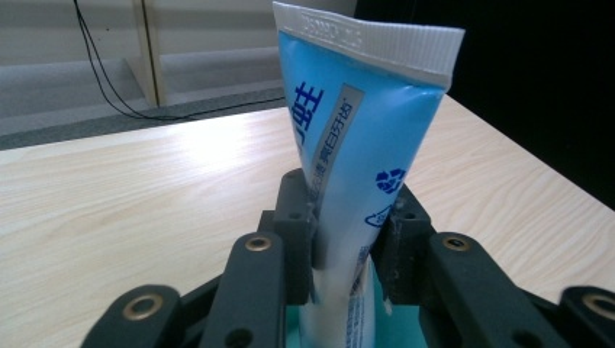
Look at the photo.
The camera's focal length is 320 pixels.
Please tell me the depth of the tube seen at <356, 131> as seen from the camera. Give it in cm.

That's 7.2 centimeters.

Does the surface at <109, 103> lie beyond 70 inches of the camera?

No

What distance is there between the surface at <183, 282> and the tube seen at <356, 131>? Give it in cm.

They're about 20.9 centimeters apart.

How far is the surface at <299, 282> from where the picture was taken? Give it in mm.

81 millimeters from the camera.

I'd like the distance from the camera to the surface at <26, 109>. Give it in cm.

Somewhere near 121.4 centimeters.

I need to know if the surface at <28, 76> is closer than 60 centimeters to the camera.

No

